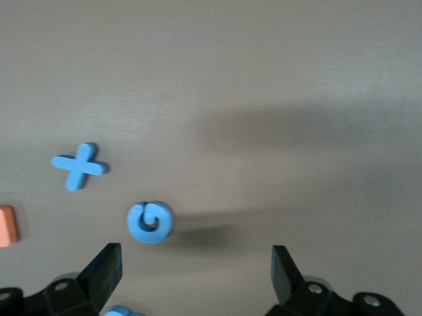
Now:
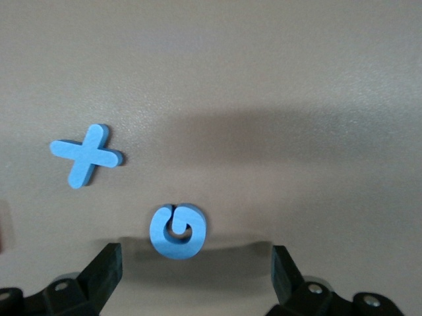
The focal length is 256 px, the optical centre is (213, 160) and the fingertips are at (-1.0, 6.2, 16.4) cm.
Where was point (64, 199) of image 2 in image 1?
[64, 199]
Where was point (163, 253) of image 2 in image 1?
[139, 239]
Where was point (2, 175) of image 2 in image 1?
[18, 182]
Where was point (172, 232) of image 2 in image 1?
[145, 223]
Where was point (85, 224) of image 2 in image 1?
[81, 218]
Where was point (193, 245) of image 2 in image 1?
[161, 232]
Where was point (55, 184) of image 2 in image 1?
[56, 188]
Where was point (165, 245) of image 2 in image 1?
[139, 233]
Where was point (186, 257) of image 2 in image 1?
[156, 241]
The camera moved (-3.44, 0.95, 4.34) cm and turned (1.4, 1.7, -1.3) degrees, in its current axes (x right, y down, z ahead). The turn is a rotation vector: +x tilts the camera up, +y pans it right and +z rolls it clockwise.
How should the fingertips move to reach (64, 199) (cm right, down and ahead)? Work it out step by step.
Same point in image 1: (64, 199)
Lens distortion: small
Corrected for the turn = (64, 199) rotated by (-1.4, -1.7, 1.3) degrees = (52, 203)
Parallax in x = 52 − 64 = -12 px
Pixels from centre = 52 − 213 = -161 px
Depth = (focal length × move right − pixels from centre × move ahead) / parallax = (256 × (-3.44) − (-161) × 4.34) / (-12) = (-880.64 − (-698.74)) / (-12) = -181.9 / (-12) = 15.2 cm
Right of the camera = (x − centre x) × depth / focal length = (64 − 213) × 15.2 / 256 = -8.8 cm
Down from the camera = (y − centre y) × depth / focal length = (199 − 160) × 15.2 / 256 = 2.3 cm
Offset = (right, down, depth) − fingertips = (-8.8, 2.3, 15.2) − (-1.0, 6.2, 16.4) = (-7.8, -3.9, -1.2) cm
Between the fingers? no
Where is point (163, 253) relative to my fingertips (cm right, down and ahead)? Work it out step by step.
Same point in image 1: (139, 239)
Lens distortion: small
Corrected for the turn = (139, 239) rotated by (-1.4, -1.7, 1.3) degrees = (128, 245)
Parallax in x = 128 − 163 = -35 px
Pixels from centre = 128 − 213 = -85 px
Depth = (focal length × move right − pixels from centre × move ahead) / parallax = (256 × (-3.44) − (-85) × 4.34) / (-35) = (-880.64 − (-368.9)) / (-35) = -511.74 / (-35) = 14.6 cm
Right of the camera = (x − centre x) × depth / focal length = (163 − 213) × 14.6 / 256 = -2.9 cm
Down from the camera = (y − centre y) × depth / focal length = (253 − 160) × 14.6 / 256 = 5.3 cm
Offset = (right, down, depth) − fingertips = (-2.9, 5.3, 14.6) − (-1.0, 6.2, 16.4) = (-1.9, -0.9, -1.8) cm
Between the fingers? maybe
